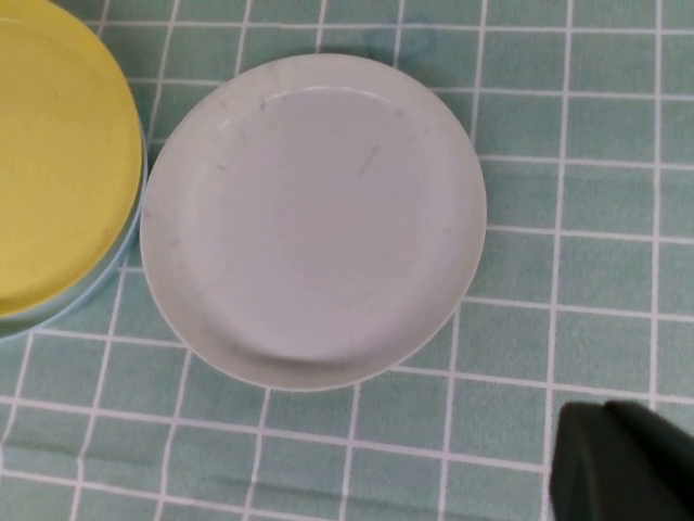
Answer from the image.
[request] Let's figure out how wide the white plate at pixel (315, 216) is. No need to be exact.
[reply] 8 inches
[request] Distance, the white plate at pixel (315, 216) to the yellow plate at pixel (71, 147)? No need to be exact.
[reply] 6 inches
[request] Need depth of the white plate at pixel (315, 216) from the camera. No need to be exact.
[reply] 15 inches
